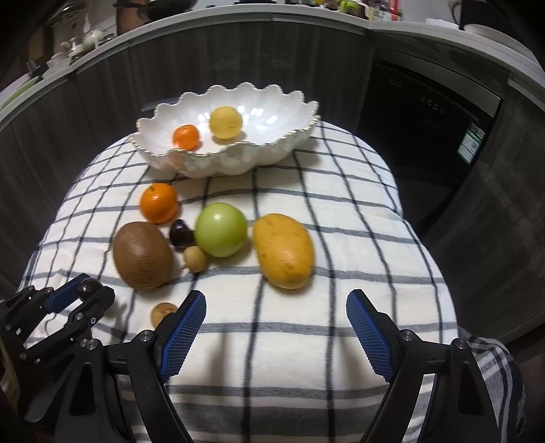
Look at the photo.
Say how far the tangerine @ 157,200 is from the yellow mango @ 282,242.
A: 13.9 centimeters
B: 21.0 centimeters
A
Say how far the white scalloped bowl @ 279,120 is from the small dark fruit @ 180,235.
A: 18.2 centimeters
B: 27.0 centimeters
B
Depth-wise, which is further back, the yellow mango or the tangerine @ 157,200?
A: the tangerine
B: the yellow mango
A
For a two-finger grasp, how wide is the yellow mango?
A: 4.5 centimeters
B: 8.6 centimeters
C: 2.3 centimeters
A
